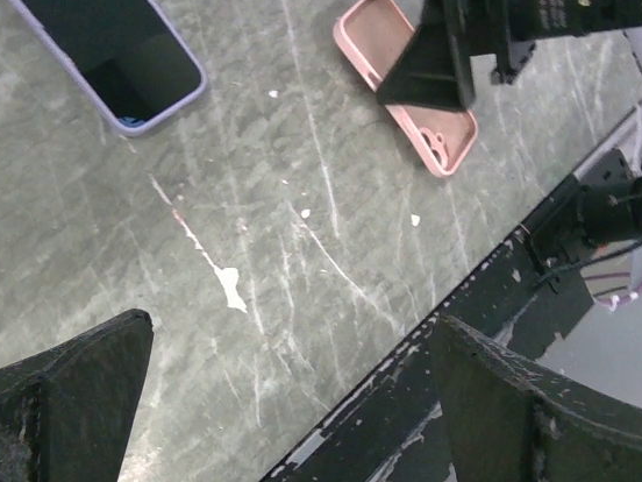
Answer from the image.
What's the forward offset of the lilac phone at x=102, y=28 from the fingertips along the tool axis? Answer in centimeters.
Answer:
23.8 cm
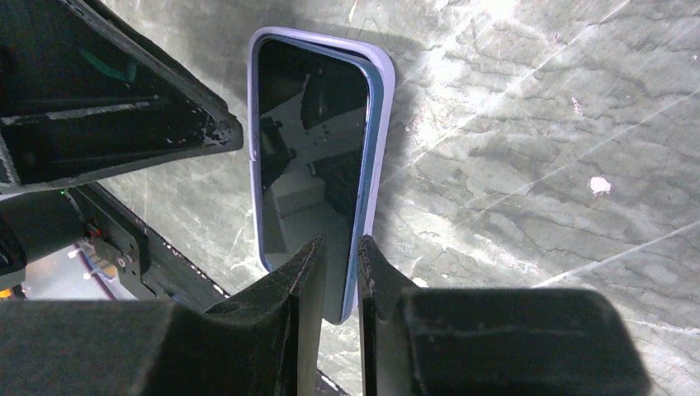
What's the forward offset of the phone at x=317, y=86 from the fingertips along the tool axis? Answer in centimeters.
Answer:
5.4 cm
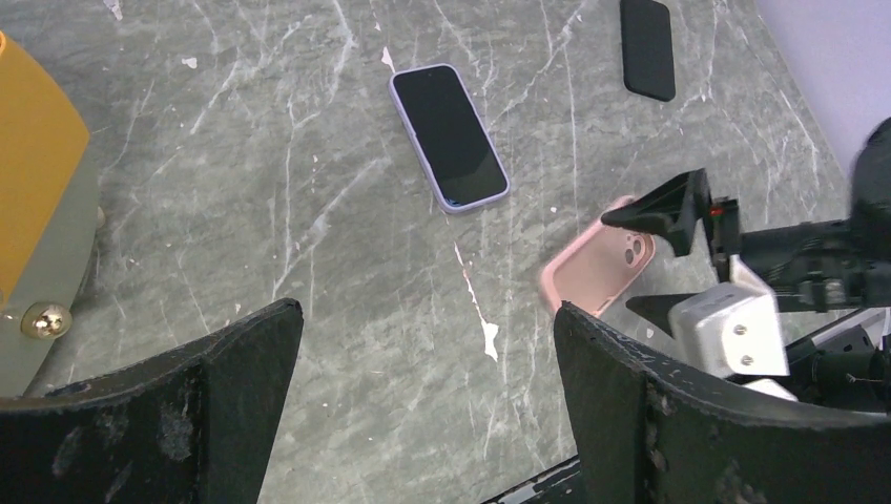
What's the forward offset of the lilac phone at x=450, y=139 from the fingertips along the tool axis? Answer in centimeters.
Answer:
28.3 cm
